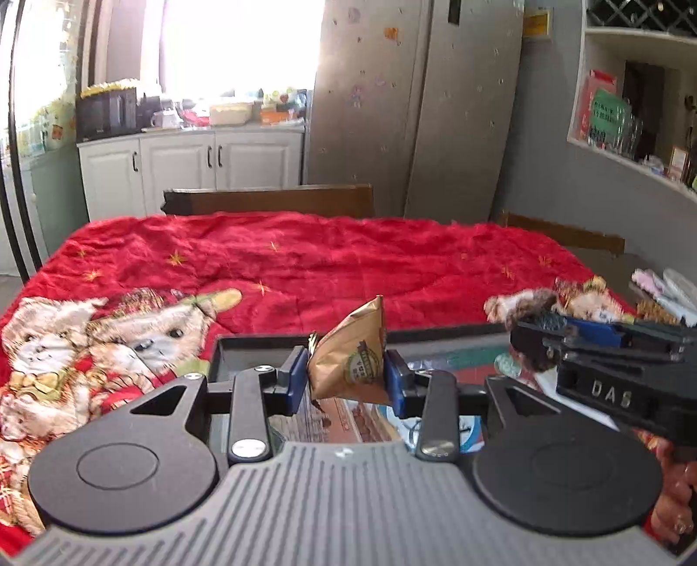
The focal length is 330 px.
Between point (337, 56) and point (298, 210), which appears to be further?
point (337, 56)

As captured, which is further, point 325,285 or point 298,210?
point 298,210

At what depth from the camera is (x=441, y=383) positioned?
0.303 ft

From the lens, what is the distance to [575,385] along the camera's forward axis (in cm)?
11.6

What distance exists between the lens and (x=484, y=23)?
0.99m

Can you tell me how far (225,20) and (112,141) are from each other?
40.42 inches

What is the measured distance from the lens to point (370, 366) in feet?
0.43

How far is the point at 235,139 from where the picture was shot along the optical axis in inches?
58.58

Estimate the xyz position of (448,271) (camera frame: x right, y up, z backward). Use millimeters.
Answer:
(143, 7, -437)

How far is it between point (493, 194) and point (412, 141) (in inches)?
19.84

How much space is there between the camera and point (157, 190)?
5.030ft

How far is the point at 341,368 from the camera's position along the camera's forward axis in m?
0.13

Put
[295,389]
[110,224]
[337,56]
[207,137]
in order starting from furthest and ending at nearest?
[207,137], [337,56], [110,224], [295,389]

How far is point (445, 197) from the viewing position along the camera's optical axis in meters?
1.42

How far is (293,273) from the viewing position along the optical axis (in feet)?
1.28

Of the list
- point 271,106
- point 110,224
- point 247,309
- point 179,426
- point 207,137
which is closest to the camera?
point 179,426

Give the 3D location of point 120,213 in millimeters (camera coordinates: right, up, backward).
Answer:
(-1328, 370, -1557)

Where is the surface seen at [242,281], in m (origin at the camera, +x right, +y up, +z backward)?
(-0.121, -0.006, -0.368)

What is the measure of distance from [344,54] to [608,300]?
3.901 feet

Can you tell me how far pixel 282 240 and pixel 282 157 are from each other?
1278mm

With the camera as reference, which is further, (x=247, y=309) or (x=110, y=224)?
(x=110, y=224)

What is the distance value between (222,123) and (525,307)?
69.37 inches

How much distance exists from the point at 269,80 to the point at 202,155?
0.67 m
